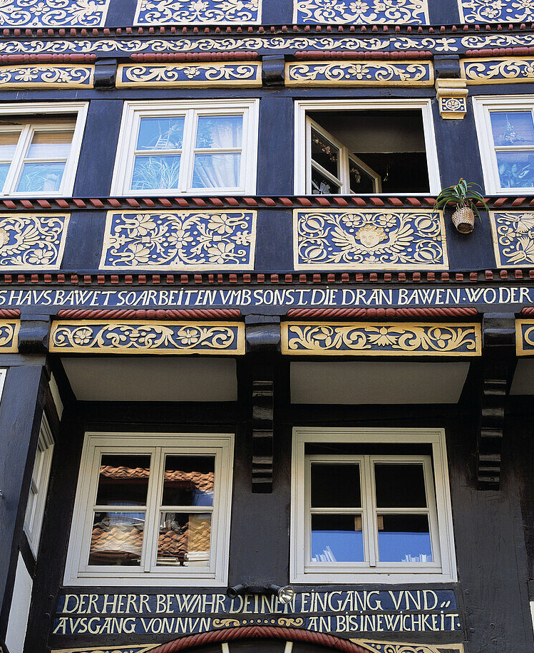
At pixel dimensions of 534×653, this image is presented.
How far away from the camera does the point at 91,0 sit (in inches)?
496

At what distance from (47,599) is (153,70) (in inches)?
230

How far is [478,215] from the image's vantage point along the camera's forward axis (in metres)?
10.4

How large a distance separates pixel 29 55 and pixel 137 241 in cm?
306

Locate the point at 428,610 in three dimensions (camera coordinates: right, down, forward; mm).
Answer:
(1385, 2445, 9141)

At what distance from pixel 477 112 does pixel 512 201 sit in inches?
57.2

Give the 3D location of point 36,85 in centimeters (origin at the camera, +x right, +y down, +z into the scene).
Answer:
(-254, -265, 1181)

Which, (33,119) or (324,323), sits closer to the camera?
(324,323)

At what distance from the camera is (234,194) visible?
35.5 feet

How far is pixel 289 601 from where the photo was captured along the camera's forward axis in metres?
9.21

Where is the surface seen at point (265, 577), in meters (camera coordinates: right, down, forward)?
(-0.01, 2.21, 9.36)

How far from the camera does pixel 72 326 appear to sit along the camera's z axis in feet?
32.1

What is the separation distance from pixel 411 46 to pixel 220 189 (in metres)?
2.86

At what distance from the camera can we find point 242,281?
9.99 metres

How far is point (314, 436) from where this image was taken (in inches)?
402

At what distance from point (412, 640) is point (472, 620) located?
0.55 m

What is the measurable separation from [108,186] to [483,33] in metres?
4.56

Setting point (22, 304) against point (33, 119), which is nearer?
point (22, 304)

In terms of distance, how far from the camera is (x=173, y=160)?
11250mm

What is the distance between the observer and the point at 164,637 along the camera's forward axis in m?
9.07
